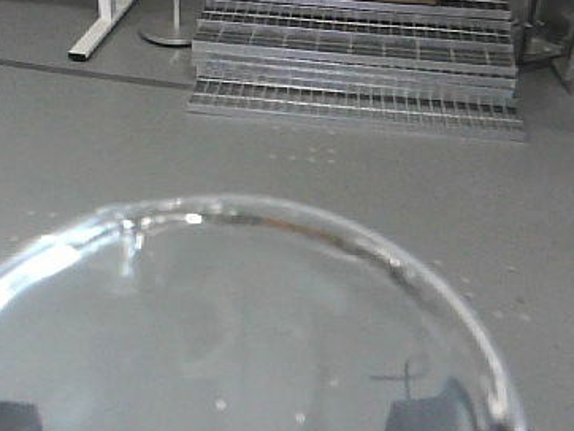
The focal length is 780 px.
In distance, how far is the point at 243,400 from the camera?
13.1 centimetres

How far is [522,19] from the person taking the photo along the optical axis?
2636 millimetres

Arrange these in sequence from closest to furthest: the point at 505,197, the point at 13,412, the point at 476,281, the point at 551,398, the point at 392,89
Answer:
1. the point at 13,412
2. the point at 551,398
3. the point at 476,281
4. the point at 505,197
5. the point at 392,89

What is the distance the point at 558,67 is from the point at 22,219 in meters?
1.818

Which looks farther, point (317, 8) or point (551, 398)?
point (317, 8)

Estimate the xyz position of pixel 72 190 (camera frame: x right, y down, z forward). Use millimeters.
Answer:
(-550, -64, 1976)

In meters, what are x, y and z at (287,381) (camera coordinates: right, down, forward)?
(0.000, 0.028, 0.131)

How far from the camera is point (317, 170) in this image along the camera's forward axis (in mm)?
2144

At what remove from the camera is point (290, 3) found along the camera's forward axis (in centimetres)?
259.9

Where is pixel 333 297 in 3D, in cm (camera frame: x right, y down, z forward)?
(0.7, 1.3, 12.6)

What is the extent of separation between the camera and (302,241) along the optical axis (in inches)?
5.01

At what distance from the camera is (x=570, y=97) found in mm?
2604

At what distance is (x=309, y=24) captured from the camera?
2.579 m

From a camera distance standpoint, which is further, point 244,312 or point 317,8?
point 317,8

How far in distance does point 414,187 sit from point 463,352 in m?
2.012

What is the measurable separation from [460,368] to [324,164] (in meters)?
2.060

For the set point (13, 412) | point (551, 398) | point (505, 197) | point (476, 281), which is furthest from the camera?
point (505, 197)

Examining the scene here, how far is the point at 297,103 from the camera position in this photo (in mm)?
2423

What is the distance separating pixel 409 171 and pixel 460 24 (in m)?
0.678

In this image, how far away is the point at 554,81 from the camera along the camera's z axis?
8.810 feet

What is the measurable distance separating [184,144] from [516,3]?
4.432ft

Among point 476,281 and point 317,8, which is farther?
point 317,8

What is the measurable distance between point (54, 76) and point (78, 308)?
2525 mm
